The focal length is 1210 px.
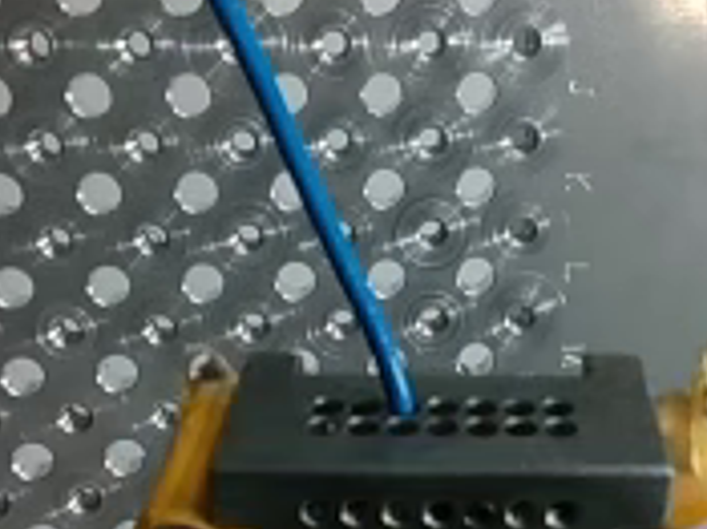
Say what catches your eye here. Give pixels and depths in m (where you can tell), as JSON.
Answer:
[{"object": "black connector", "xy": [434, 434], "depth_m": 0.117}, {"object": "blue cable", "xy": [272, 98]}]

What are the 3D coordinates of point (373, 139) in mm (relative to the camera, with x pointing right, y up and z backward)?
(5, 29, -291)

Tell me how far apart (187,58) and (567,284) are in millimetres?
105

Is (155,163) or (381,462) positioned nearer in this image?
(381,462)

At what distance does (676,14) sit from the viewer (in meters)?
0.287

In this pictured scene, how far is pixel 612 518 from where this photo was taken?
112 mm

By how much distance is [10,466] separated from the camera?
0.994 feet

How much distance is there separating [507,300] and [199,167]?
0.081 m

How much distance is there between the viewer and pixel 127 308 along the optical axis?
11.80 inches

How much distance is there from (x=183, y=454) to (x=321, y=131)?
179 mm

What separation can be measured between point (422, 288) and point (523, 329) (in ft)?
0.091

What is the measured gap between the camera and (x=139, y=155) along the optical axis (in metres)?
0.291

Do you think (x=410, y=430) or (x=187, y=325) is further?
(x=187, y=325)

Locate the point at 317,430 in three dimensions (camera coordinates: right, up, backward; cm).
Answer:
(-0.4, -1.6, -11.8)

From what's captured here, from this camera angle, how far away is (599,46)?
287 millimetres

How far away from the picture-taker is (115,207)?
0.963ft

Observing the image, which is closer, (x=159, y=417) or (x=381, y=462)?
(x=381, y=462)

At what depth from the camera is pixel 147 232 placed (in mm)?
296
